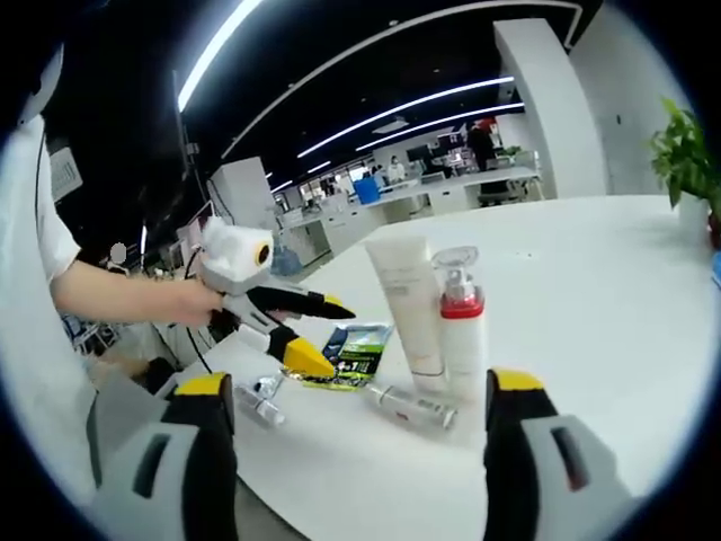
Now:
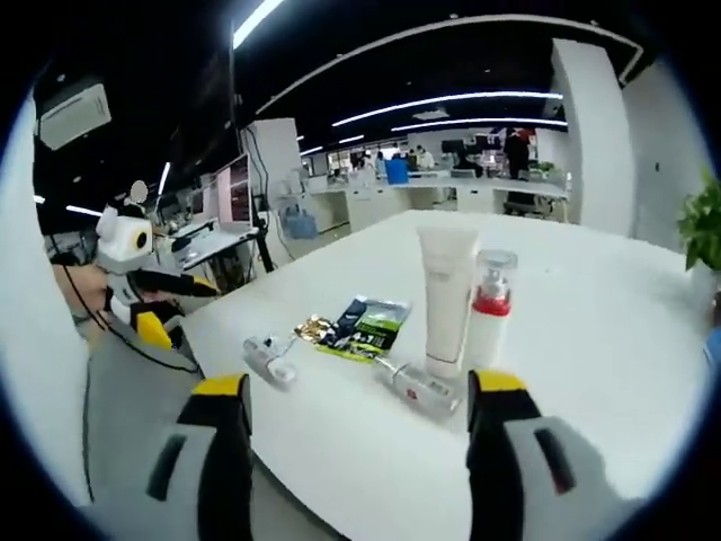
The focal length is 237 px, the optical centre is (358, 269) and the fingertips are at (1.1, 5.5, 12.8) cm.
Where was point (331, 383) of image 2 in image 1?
[321, 418]
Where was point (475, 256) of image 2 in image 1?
[430, 261]
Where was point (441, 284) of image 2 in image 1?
[403, 298]
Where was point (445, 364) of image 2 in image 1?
[431, 378]
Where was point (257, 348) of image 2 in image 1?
[246, 393]
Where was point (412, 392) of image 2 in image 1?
[402, 414]
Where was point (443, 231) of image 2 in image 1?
[391, 243]
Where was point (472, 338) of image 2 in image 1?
[449, 347]
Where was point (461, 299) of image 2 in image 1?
[428, 308]
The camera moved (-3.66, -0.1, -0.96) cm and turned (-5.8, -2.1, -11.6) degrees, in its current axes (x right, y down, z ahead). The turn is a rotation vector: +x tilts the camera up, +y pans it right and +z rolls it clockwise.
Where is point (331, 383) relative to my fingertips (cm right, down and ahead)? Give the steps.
In image 1: (321, 418)
Lens distortion: too large to triangulate
Depth by eye ≈ 28.4 cm
Right of the camera ≈ -3.5 cm
Down from the camera ≈ 15.0 cm
From the fingertips = (right, down, depth) - fingertips = (-3.5, 15.0, 28.4) - (1.1, 5.5, 12.8) = (-4.6, 9.5, 15.6) cm
Between the fingers? no
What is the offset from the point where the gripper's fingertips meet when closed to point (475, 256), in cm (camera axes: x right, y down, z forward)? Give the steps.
In image 1: (430, 261)
Lens distortion: too large to triangulate
Depth by eye ≈ 19.5 cm
Right of the camera ≈ 10.6 cm
Down from the camera ≈ -1.2 cm
From the fingertips = (right, down, depth) - fingertips = (10.6, -1.2, 19.5) - (1.1, 5.5, 12.8) = (9.5, -6.7, 6.7) cm
Between the fingers? no
